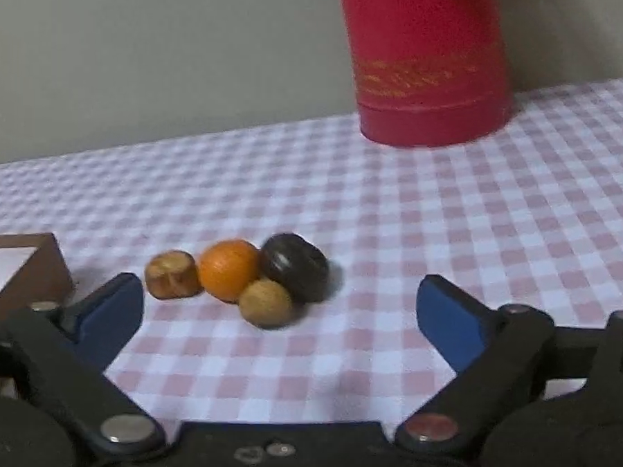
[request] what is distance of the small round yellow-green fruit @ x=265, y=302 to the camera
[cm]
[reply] Approximately 25.6 cm.
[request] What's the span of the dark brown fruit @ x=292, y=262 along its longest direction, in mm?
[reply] Approximately 43 mm.
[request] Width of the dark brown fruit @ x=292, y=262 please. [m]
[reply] Approximately 0.027 m.
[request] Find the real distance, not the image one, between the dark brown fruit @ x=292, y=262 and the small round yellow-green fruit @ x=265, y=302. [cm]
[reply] Approximately 2.7 cm.
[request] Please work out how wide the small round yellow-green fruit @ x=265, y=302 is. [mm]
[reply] Approximately 29 mm.
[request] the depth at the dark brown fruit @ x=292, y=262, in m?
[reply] Approximately 0.270 m.
